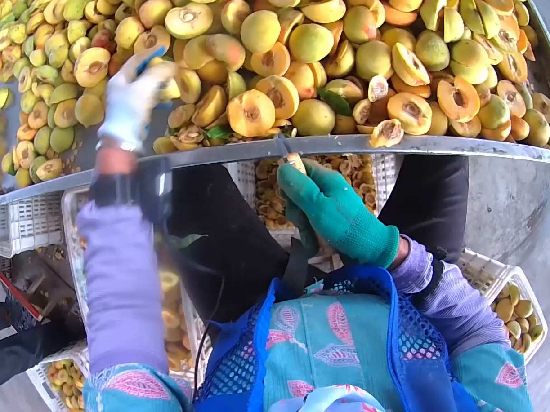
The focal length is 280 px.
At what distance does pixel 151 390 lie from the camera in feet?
0.585

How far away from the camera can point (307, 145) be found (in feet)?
1.056

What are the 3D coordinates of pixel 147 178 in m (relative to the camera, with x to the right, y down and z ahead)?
(-0.133, -0.031, 0.268)

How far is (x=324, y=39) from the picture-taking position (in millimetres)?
293

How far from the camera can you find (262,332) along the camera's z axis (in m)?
0.208

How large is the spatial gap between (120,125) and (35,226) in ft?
2.787

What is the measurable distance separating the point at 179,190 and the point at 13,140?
0.529m

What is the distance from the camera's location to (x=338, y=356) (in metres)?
0.210

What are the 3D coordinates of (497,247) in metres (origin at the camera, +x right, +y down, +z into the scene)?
(0.771, 0.113, 0.705)

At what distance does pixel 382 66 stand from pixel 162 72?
26.1cm

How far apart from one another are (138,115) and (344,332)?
298 mm

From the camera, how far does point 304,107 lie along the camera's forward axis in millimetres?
332

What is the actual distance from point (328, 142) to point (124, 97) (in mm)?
238

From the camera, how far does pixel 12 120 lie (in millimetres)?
448

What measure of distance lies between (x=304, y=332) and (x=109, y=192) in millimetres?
244

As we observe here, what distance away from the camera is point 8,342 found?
22.96 inches

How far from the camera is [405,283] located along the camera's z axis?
0.823 feet

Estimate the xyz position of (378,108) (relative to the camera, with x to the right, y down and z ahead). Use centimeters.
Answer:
(13.7, -12.8, 32.9)
